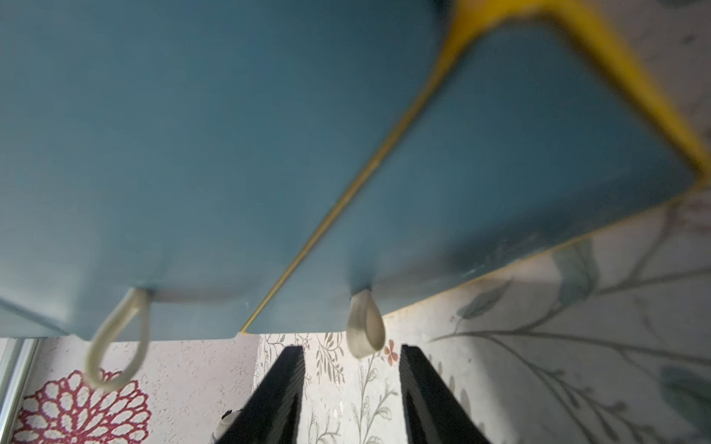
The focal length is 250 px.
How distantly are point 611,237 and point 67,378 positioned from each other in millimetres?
743

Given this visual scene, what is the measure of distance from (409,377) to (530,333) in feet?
0.143

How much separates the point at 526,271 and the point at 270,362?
42.1 cm

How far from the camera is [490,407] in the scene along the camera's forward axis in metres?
0.095

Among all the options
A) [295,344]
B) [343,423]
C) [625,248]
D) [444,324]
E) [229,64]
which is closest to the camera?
[229,64]

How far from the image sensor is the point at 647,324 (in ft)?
0.212

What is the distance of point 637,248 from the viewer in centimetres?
6.8

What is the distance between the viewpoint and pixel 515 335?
0.091 meters

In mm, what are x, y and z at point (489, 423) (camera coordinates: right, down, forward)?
(49, 69, 94)

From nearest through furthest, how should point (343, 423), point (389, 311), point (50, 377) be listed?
point (389, 311) → point (343, 423) → point (50, 377)

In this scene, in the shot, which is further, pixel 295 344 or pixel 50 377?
pixel 50 377

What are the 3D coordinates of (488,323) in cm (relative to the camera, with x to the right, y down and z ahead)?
(5.2, 3.7, 10.0)

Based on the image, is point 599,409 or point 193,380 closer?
point 599,409

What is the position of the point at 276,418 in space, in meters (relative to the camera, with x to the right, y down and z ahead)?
(-0.022, 0.051, 0.070)

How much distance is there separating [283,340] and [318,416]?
0.151 metres

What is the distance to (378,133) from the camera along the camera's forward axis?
40mm

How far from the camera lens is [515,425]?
0.087 metres

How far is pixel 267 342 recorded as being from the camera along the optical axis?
441 millimetres

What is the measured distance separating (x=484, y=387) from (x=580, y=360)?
3.5cm

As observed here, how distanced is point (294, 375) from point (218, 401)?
2.045 feet

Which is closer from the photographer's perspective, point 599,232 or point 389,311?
point 599,232

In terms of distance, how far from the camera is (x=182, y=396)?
1.704 ft

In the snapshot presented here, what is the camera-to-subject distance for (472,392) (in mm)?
101
